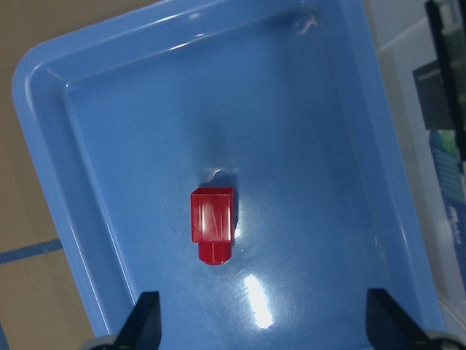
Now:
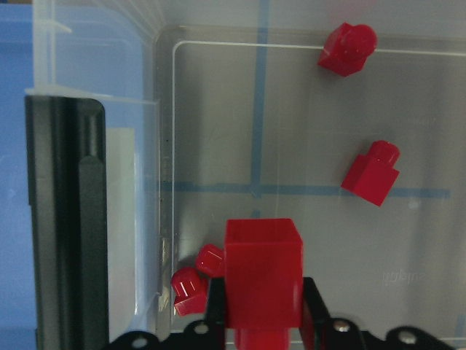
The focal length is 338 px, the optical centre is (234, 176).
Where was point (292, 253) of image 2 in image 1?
moved
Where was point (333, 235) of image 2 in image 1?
out of view
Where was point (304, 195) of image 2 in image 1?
out of view
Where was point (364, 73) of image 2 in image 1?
out of view
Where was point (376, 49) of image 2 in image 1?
out of view
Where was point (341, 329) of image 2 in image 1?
on the gripper
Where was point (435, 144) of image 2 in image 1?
out of view
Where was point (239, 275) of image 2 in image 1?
moved
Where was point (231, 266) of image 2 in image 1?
moved
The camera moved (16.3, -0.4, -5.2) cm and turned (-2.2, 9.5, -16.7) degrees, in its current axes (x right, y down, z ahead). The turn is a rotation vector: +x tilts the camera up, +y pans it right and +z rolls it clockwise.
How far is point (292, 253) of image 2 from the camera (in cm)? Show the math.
Match in image 1: it moved, so can't triangulate
Depth ≈ 13.2 cm
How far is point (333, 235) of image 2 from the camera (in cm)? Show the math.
Match in image 1: out of view, so can't triangulate
Depth ≈ 35.1 cm
